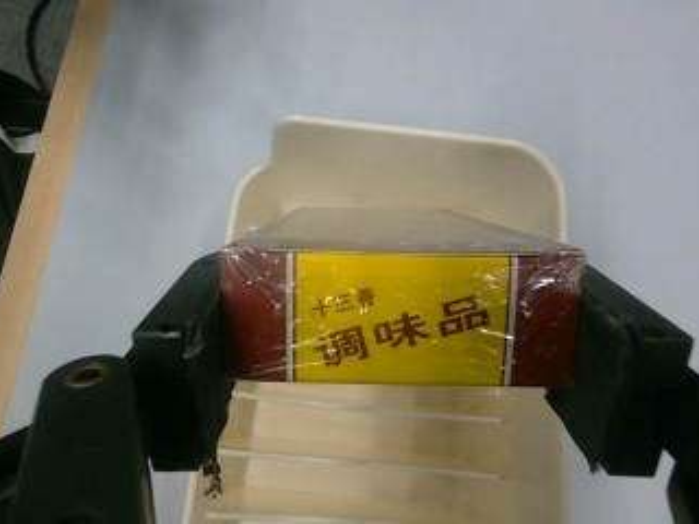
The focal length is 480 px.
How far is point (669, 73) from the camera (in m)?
0.320
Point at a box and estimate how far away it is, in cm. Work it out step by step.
Position in the image: (378, 295)
Endpoints: (221, 293), (577, 299)
Size in pixels = √((577 - 221)² + (299 - 293)²) = 356 px
True size ≈ 5.9 cm
Distance from the camera = focal length · true size / size in pixels = 480 · 5.9 / 356 = 8.0 cm
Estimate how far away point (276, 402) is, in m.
0.261
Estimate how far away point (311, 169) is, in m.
0.229
